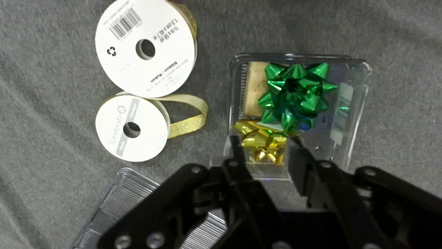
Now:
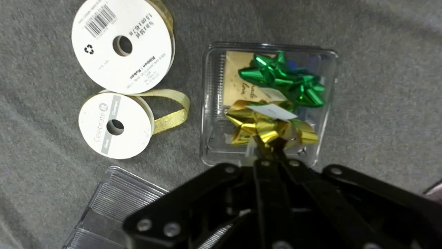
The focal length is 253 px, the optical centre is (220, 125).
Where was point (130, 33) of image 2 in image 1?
[154, 37]
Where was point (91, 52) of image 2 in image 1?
[113, 53]
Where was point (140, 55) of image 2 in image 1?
[162, 59]
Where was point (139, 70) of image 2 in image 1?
[160, 75]
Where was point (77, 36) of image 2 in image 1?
[101, 38]
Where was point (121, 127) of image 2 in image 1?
[137, 130]
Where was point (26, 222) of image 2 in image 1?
[34, 218]
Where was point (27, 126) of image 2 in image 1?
[42, 123]
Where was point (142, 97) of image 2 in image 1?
[160, 101]
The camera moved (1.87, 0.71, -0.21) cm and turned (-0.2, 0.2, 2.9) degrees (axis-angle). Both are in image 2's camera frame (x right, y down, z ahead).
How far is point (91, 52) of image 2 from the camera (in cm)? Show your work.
Match in image 1: (113, 53)
Lens distortion: small
With the camera's turn undone = (113, 53) rotated by (0.2, -0.2, -2.9) degrees = (108, 57)
Parallax in x = 108 − 91 = 17 px
Pixels from centre = 108 − 220 = -112 px
Depth = (focal length × move right − pixels from centre × move ahead) ÷ parallax = (253 × 1.87 − (-112) × (-0.21)) ÷ 17 = (473.11 − 23.52) ÷ 17 = 449.59 ÷ 17 = 26.4 cm
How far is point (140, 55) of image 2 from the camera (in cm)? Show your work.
Match in image 1: (162, 59)
Lens distortion: small
With the camera's turn undone = (162, 59) rotated by (0.2, -0.2, -2.9) degrees = (158, 61)
Parallax in x = 158 − 140 = 18 px
Pixels from centre = 158 − 220 = -62 px
Depth = (focal length × move right − pixels from centre × move ahead) ÷ parallax = (253 × 1.87 − (-62) × (-0.21)) ÷ 18 = (473.11 − 13.02) ÷ 18 = 460.09 ÷ 18 = 25.6 cm
